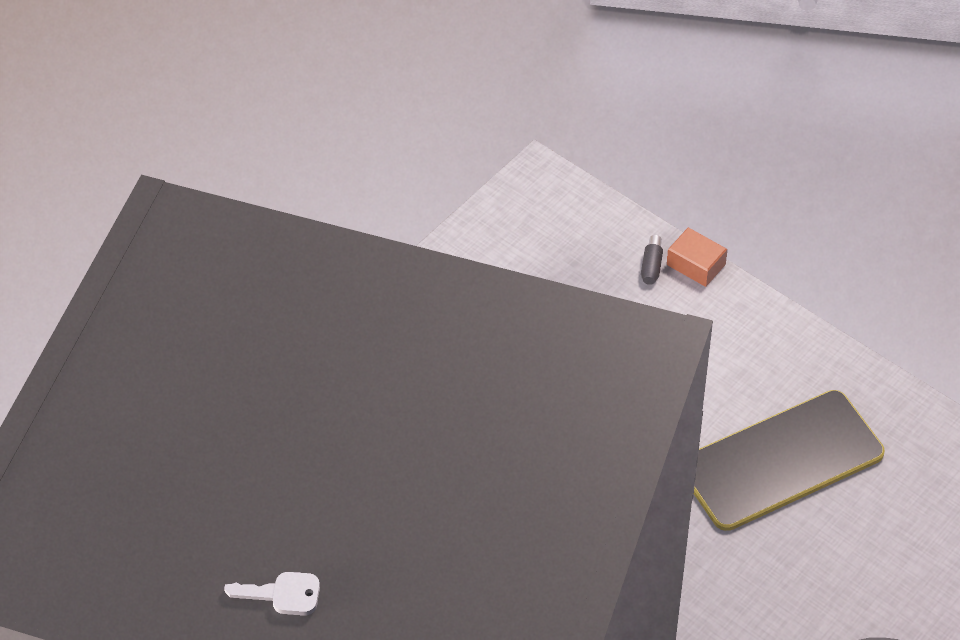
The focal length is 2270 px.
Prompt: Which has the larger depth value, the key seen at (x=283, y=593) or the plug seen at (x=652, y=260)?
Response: plug

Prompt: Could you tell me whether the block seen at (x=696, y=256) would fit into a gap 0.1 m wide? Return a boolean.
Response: true

